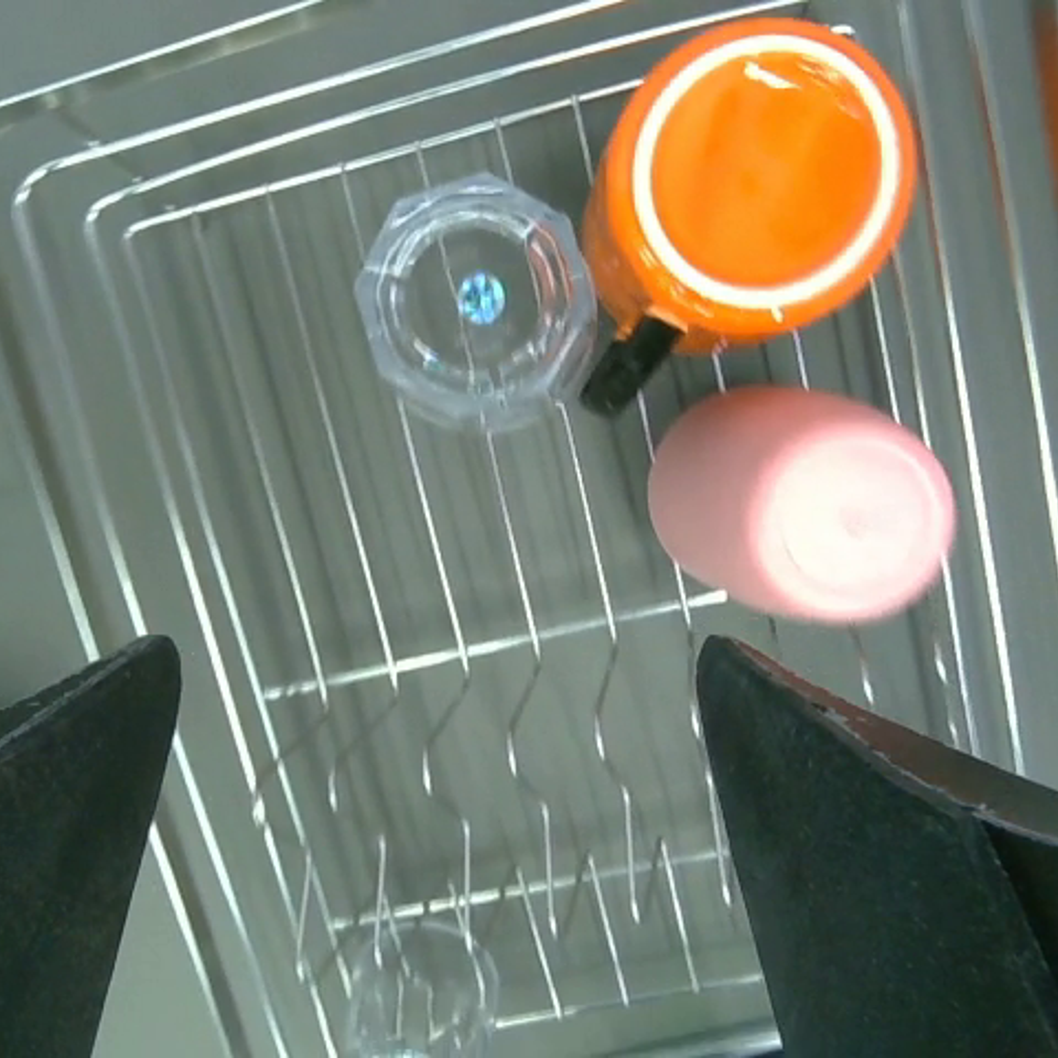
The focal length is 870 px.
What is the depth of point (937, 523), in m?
0.219
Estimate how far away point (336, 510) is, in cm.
36.8
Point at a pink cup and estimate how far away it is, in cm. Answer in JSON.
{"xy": [805, 505], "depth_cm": 22.1}
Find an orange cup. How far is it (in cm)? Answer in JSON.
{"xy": [757, 177], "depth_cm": 23.2}
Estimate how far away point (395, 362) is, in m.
0.244
